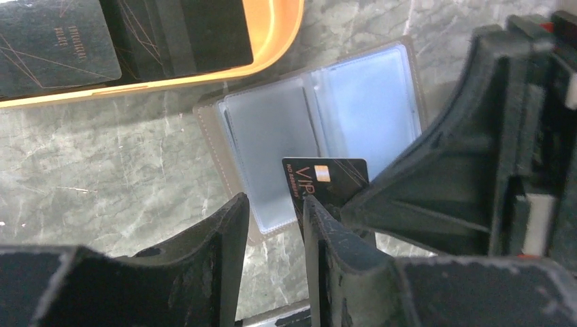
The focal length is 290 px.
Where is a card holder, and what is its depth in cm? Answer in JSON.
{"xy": [339, 109], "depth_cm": 20.2}
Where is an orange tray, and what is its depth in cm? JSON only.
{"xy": [273, 15], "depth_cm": 18.2}
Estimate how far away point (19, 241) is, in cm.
18.0
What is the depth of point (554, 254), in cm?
10.7
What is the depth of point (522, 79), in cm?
9.3
